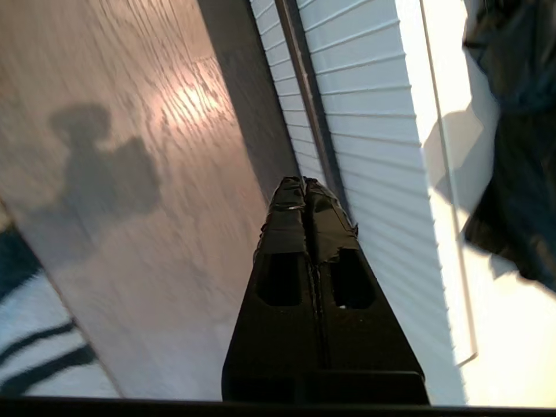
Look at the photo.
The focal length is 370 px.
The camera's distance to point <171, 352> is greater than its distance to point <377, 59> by 442 mm.
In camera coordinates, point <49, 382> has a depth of 661 mm.
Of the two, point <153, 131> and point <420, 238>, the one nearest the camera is point <420, 238>.
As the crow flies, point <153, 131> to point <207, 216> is 178 mm.
